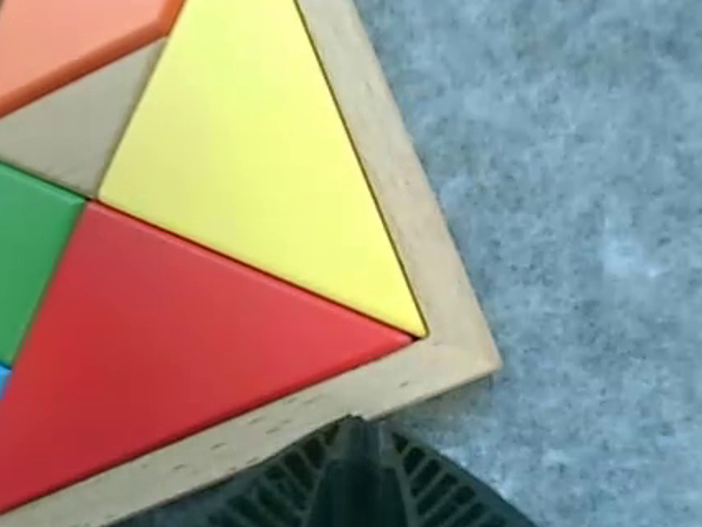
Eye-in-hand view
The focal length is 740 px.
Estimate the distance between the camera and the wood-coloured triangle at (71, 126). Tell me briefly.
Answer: About 0.151 m.
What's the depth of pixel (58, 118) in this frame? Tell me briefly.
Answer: I'd say 0.152 m.
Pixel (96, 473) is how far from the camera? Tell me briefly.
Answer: Roughly 0.141 m.
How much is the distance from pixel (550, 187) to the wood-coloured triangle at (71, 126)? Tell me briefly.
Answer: About 0.092 m, straight-line.
